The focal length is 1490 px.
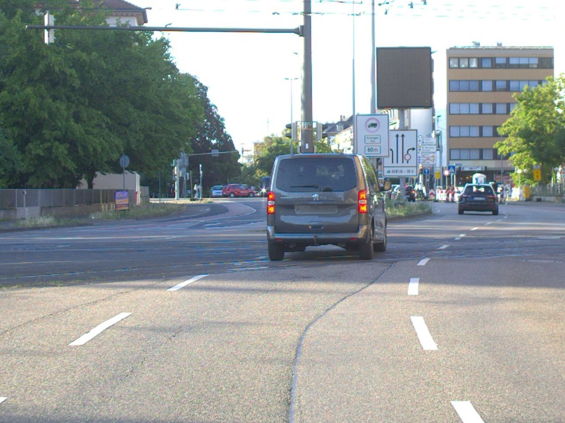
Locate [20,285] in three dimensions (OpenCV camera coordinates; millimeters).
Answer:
(-3340, 934, 19093)

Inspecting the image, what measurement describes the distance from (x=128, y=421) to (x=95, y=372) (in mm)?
2056

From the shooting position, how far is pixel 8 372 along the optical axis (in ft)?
36.3

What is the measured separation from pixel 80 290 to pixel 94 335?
199 inches

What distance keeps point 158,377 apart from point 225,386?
77 centimetres

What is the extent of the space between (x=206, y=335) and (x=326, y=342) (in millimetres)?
1149

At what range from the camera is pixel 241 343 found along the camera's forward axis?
12982 millimetres

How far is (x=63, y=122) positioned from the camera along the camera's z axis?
69433 millimetres

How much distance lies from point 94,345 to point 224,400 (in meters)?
3.15

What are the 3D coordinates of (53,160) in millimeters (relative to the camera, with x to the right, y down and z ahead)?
(-10599, -2365, 69299)

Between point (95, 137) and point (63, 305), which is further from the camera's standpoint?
point (95, 137)

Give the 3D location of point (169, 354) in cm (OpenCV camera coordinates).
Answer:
(-92, 116, 1216)

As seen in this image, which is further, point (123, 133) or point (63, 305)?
point (123, 133)

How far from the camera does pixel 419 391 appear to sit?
33.6 ft

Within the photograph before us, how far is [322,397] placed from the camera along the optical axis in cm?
999

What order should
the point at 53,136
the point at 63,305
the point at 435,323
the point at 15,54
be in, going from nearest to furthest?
the point at 435,323 < the point at 63,305 < the point at 15,54 < the point at 53,136

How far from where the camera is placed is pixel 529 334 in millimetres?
14051

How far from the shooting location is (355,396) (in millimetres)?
10036

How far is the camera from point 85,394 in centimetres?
995

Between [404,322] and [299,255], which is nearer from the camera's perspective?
[404,322]

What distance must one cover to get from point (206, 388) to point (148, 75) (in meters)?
63.3

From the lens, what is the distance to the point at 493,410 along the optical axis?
9.59m

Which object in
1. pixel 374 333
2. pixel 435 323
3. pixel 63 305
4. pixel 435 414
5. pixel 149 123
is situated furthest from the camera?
pixel 149 123
